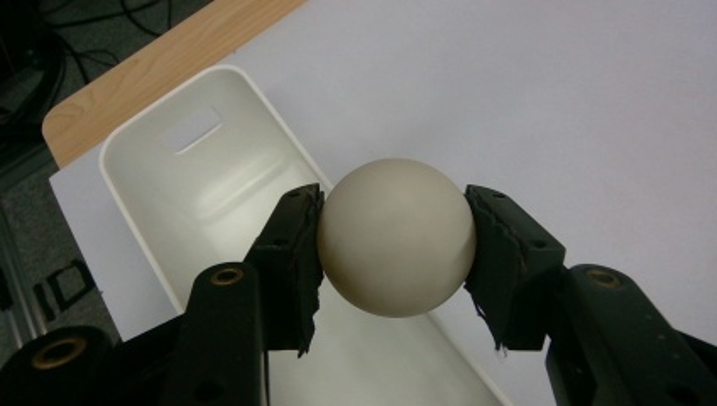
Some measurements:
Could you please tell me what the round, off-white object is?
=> A ball
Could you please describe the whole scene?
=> A black two-fingered gripper is holding a smooth, off-white ball in the middle of the view. Below it, a white plastic bin with a slot near one end rests on a white sheet covering a wooden surface. Dark cables and a grey floor can be seen at the left.
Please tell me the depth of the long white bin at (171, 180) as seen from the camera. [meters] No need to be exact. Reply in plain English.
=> 0.26 meters.
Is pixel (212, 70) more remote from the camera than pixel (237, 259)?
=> no
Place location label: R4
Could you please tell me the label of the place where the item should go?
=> R4
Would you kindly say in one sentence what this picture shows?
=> A black gripper holds an off-white ball above a white bin on a white-covered surface.
